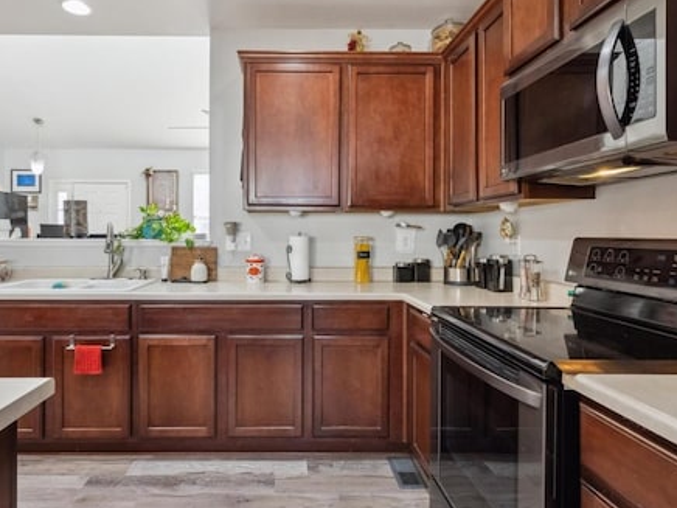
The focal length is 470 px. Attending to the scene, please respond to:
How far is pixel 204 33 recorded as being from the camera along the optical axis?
117 inches

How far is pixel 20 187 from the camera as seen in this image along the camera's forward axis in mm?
7224

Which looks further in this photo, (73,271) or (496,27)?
(73,271)

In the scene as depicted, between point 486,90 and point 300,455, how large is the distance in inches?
80.0

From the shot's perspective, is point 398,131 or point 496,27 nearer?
point 496,27

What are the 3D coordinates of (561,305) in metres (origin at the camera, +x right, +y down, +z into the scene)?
(0.95, 0.21, 2.17)

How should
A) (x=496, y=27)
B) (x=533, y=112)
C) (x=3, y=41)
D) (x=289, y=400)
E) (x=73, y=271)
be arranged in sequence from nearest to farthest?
(x=533, y=112) → (x=496, y=27) → (x=289, y=400) → (x=73, y=271) → (x=3, y=41)

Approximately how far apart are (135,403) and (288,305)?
3.06 feet

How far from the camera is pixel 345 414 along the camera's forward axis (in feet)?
8.19

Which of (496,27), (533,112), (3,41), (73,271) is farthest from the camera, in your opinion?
(3,41)

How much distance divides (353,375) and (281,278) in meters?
0.83

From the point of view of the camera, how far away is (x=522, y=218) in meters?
2.57

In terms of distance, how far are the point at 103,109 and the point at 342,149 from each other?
17.4 ft

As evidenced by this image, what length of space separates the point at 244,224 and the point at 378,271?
921 mm

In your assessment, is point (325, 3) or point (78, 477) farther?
point (325, 3)

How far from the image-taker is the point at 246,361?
7.93ft

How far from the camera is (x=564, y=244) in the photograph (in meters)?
2.23

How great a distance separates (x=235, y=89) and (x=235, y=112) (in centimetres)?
15

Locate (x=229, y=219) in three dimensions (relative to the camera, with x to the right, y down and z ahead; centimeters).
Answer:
(-73, -23, 300)

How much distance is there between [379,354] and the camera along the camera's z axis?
2494mm

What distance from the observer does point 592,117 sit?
4.41 feet

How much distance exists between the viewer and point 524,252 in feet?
8.40

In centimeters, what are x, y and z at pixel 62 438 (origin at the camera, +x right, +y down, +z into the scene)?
(-143, 96, 233)
